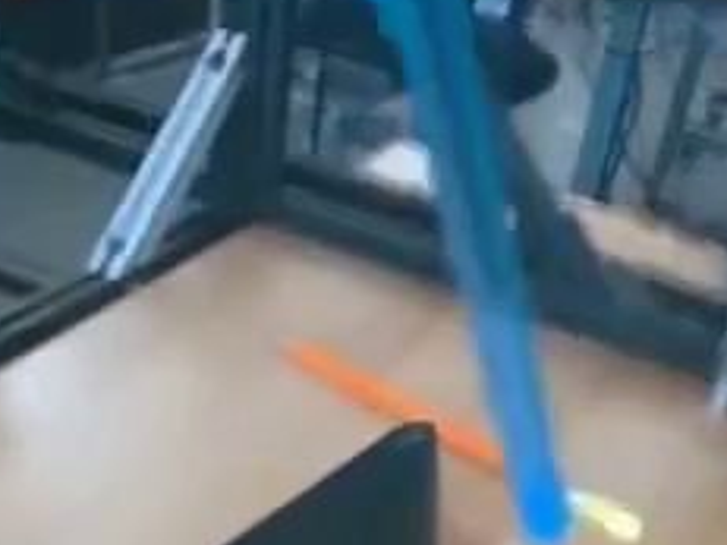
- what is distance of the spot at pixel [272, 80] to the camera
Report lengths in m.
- That's 0.586 metres.
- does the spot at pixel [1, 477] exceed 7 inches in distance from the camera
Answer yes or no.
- Yes.
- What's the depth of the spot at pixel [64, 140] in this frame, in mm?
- Looks like 676 millimetres.
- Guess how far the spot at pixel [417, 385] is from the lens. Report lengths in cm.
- Maybe 48.5 centimetres.
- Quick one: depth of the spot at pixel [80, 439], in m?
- Maybe 0.429 metres.
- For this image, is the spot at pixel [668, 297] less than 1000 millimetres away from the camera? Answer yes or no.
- Yes.
